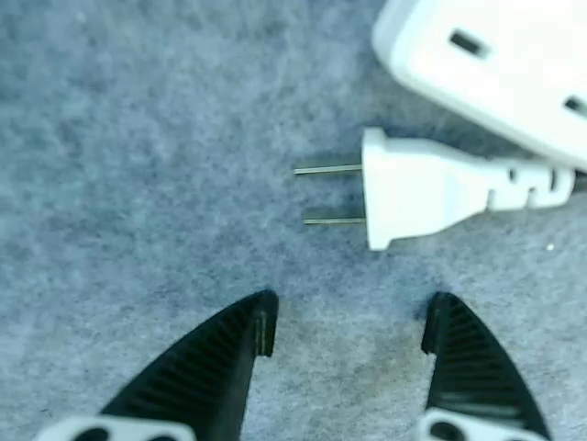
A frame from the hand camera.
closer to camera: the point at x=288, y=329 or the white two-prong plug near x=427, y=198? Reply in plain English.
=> The white two-prong plug near x=427, y=198.
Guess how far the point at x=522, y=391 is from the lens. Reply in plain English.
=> About 82 mm.
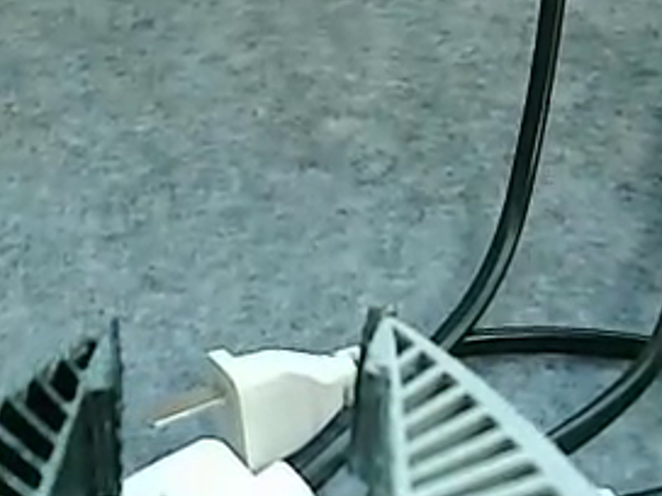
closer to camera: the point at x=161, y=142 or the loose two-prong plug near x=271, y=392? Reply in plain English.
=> The loose two-prong plug near x=271, y=392.
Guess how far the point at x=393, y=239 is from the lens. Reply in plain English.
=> About 245 mm.
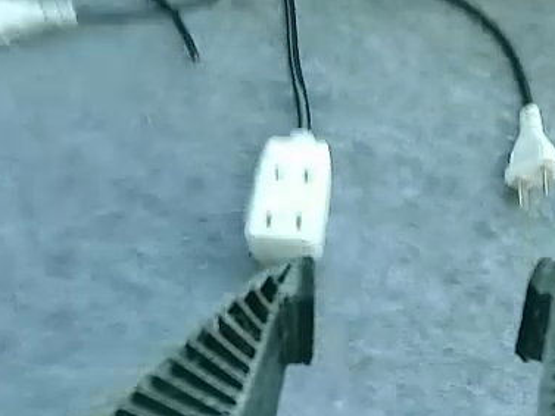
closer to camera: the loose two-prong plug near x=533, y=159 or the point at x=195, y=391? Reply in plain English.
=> The point at x=195, y=391.
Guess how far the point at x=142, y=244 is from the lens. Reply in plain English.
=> About 286 mm.
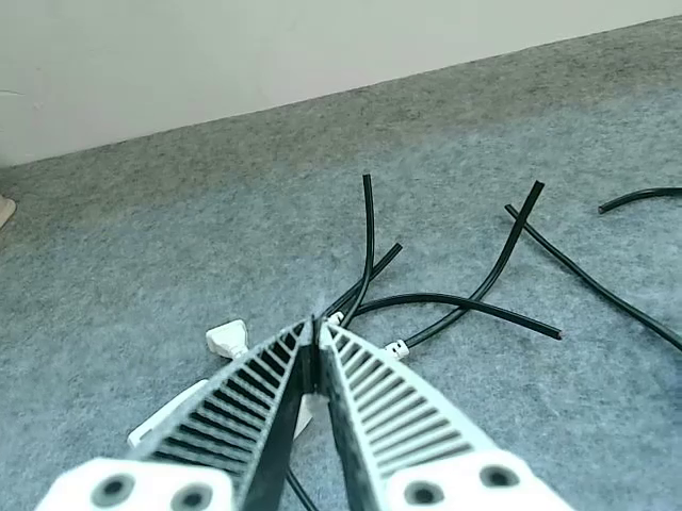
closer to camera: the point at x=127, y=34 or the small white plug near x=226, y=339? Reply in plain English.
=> The small white plug near x=226, y=339.
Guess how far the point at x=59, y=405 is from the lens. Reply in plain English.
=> About 299 mm.
